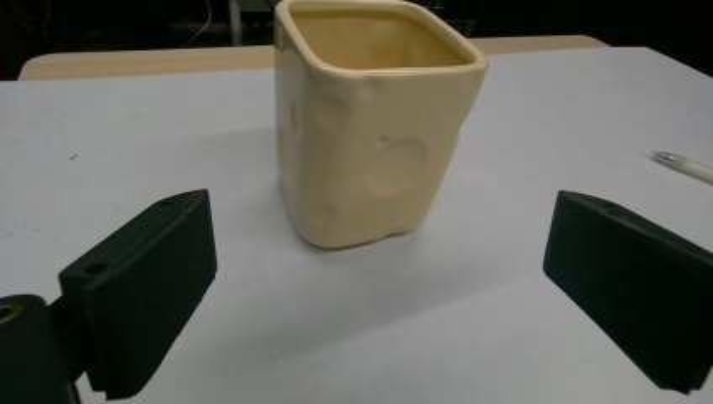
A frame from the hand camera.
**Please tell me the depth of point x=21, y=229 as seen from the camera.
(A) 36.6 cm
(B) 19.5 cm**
(B)

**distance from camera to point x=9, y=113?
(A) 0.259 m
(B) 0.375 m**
(A)

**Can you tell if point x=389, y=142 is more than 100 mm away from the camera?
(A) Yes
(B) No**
(A)

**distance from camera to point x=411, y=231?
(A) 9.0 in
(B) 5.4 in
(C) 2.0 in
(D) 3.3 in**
(A)

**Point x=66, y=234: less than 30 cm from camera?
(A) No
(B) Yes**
(B)

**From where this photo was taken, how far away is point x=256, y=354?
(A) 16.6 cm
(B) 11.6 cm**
(A)

